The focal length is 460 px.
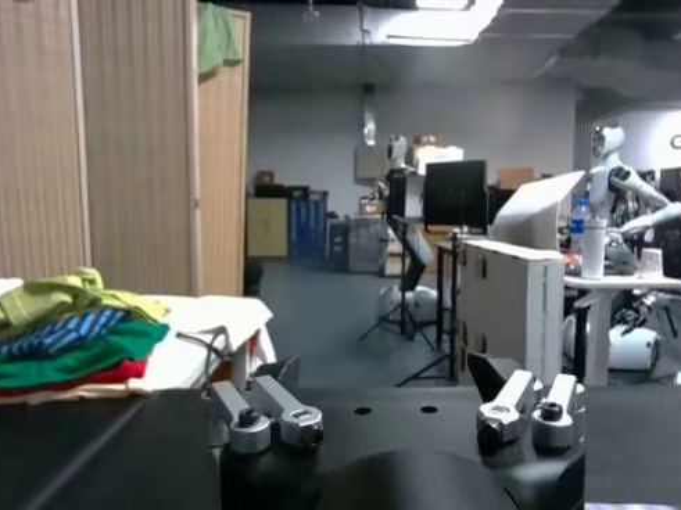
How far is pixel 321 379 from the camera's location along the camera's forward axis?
8.914ft

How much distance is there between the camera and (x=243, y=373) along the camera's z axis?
1157mm

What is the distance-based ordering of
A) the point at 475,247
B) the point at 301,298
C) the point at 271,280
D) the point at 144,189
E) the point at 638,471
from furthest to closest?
1. the point at 271,280
2. the point at 301,298
3. the point at 144,189
4. the point at 475,247
5. the point at 638,471

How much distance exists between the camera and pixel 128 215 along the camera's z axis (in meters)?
2.115

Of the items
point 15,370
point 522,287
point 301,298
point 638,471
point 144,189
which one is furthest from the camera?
point 301,298

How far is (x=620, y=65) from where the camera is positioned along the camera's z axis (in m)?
6.488

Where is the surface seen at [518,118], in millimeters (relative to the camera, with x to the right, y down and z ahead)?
(2831, -2172, 7091)

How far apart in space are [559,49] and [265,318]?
7464 millimetres

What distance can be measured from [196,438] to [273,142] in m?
7.693

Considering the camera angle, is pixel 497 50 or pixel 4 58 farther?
pixel 497 50

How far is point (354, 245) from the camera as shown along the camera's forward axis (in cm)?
658.2

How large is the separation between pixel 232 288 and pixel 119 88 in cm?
113.8

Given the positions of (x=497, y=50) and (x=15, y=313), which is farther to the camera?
(x=497, y=50)

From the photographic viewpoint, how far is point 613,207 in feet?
9.136

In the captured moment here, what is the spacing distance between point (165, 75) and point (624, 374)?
2935 mm

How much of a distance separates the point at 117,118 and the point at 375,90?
235.60 inches

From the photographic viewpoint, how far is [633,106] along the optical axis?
255.86 inches

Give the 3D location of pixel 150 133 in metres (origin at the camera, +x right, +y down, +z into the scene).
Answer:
(-0.837, -0.535, 2.064)

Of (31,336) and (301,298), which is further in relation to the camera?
(301,298)

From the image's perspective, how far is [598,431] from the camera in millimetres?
483

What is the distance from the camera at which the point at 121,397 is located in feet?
1.959

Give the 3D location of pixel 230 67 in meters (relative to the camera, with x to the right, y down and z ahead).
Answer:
(-0.564, -0.971, 2.393)

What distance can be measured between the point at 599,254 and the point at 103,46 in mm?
2151
